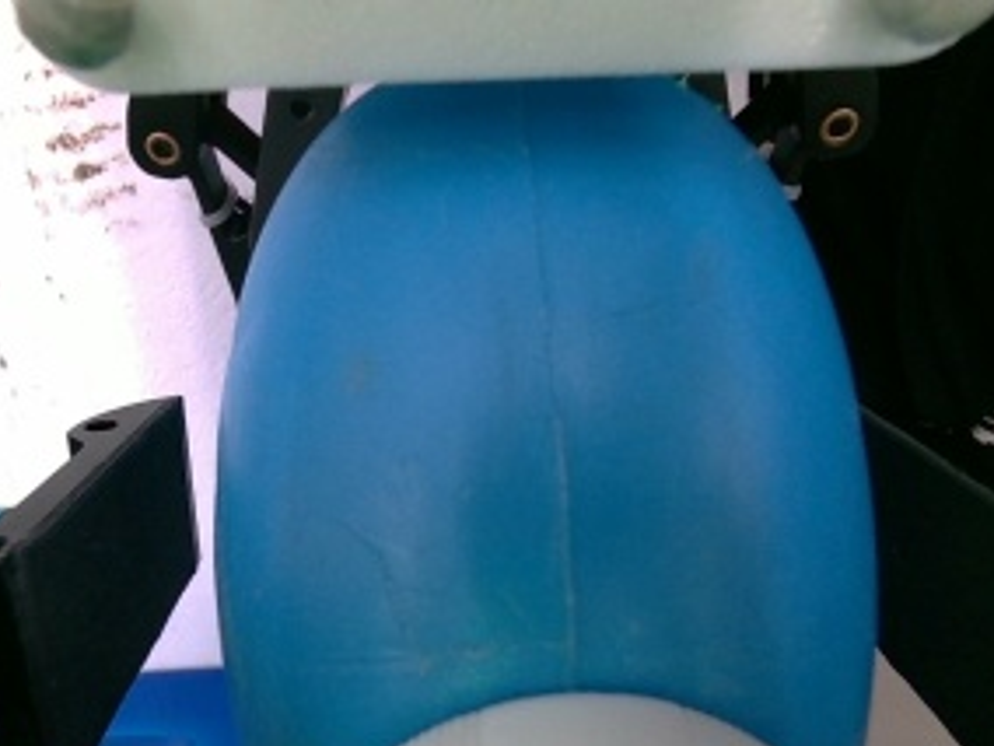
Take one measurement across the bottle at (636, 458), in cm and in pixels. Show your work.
Actual size ≈ 5.8 cm
Endpoints: (222, 458), (862, 458)
Size in the image = 862 - 222 = 640 px
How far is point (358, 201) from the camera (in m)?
0.068
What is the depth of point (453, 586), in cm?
6.0
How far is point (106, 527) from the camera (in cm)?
8.5
